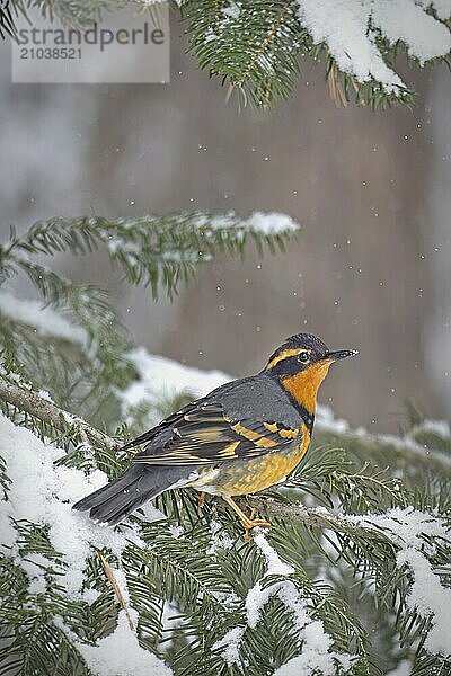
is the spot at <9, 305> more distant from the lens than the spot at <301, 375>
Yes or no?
Yes
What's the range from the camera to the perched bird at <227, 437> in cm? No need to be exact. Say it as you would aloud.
Ninety-five centimetres
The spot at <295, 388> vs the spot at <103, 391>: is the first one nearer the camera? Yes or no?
Yes
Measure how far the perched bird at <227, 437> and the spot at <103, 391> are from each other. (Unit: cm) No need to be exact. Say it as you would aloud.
Twenty-six centimetres
